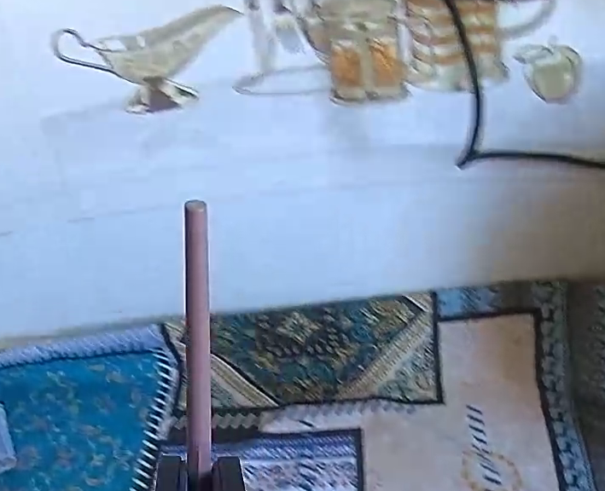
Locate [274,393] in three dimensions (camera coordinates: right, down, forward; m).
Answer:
(-0.023, 0.130, 0.453)

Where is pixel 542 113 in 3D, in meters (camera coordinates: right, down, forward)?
(0.179, -0.102, 0.354)

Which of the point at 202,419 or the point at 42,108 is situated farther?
the point at 42,108

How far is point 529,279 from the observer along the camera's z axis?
434mm

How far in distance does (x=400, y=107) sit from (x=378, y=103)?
0.016 m

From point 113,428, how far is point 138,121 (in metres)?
0.272

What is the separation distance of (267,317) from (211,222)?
0.096 m

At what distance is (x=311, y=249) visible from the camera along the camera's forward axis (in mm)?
427

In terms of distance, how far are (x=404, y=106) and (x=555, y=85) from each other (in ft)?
0.381

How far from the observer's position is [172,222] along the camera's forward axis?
0.414 m

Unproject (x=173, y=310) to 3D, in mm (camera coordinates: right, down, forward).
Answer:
(-116, 58, 463)

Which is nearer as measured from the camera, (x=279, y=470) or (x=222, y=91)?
(x=222, y=91)

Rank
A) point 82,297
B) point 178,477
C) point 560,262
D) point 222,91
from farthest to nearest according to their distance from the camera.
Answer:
point 82,297, point 560,262, point 222,91, point 178,477

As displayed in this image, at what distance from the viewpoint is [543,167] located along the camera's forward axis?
377mm

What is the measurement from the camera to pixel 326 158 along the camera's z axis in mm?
383

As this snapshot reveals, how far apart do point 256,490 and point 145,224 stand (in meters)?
0.230

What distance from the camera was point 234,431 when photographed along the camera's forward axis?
0.421 m

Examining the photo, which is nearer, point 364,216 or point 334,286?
point 364,216

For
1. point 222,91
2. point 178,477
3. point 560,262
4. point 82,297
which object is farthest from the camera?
point 82,297

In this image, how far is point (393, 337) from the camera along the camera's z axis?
452mm

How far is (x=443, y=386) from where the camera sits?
441mm

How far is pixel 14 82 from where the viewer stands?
1.122 feet

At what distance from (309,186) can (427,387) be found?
0.660 feet
